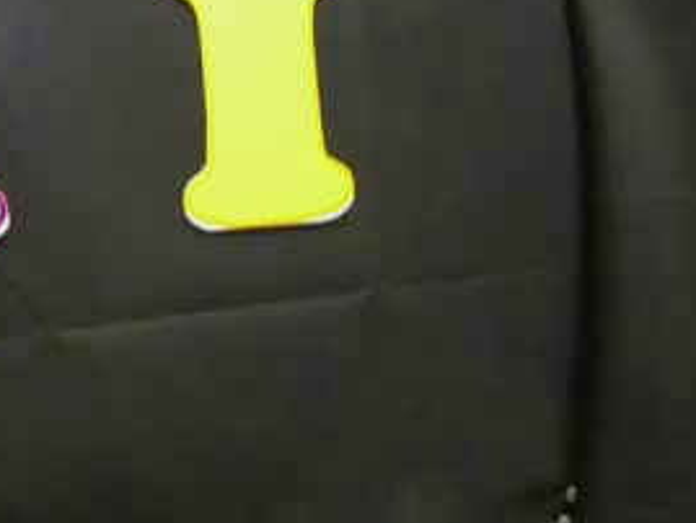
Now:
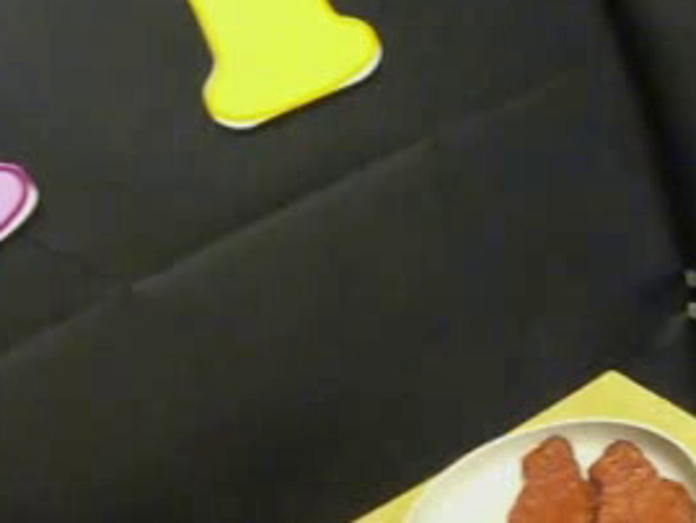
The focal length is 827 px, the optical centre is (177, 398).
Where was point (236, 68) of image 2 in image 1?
[221, 176]
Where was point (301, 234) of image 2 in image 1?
[221, 333]
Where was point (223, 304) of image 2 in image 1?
[128, 371]
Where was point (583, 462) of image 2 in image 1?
out of view
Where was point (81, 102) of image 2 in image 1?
[78, 159]
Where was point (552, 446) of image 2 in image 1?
out of view
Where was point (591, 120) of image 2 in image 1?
[527, 314]
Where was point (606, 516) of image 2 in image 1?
out of view
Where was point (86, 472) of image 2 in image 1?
out of view
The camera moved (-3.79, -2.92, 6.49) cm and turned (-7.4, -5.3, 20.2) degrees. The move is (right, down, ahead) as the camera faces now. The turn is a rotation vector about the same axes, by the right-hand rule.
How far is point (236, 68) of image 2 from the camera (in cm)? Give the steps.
In image 1: (221, 176)
Lens distortion: too large to triangulate
Depth by eye ~ 61.1 cm
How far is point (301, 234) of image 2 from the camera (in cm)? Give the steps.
In image 1: (221, 333)
Lens distortion: too large to triangulate
Depth by eye ~ 66.5 cm
